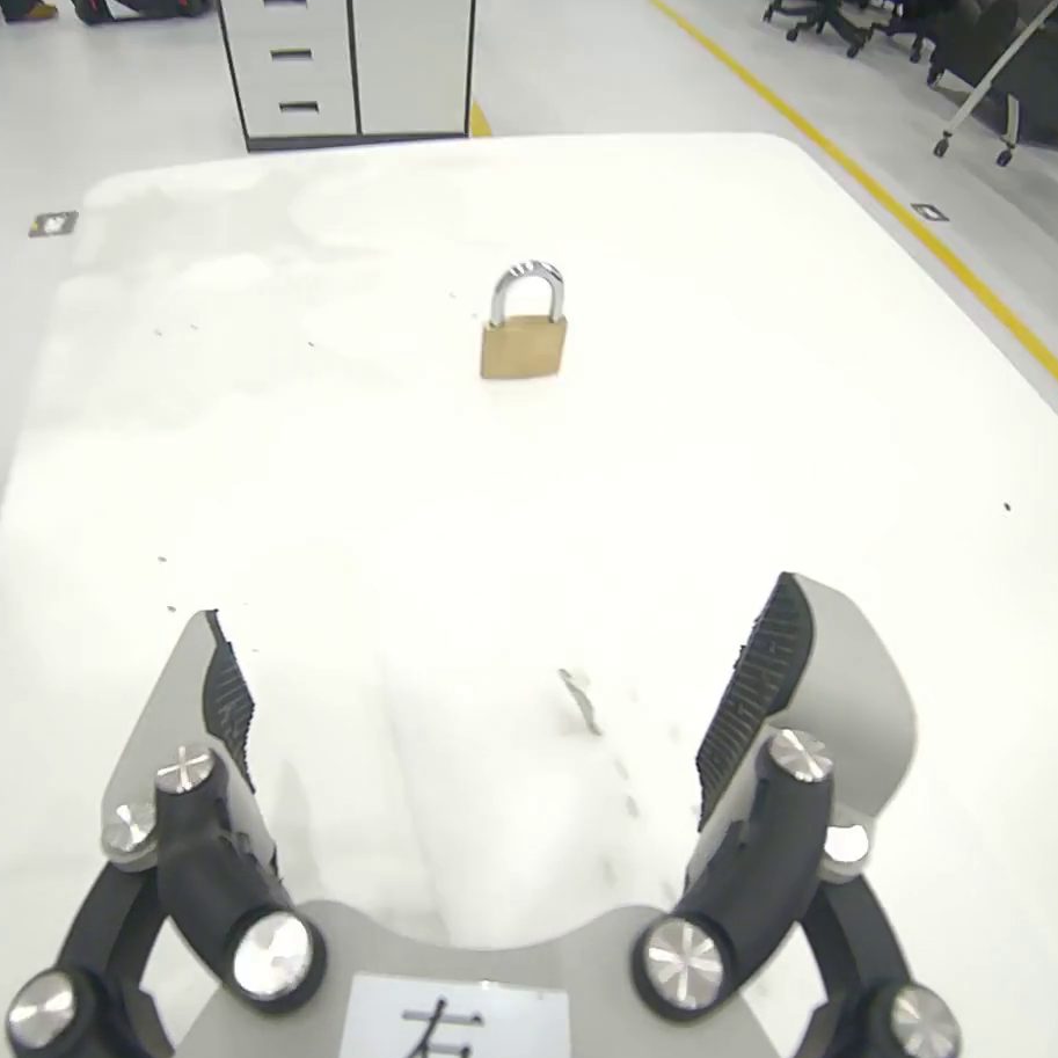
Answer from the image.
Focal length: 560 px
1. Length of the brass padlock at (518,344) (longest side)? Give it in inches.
2.3
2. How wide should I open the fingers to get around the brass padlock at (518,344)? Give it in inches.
1.5
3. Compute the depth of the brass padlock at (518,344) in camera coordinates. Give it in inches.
11.7
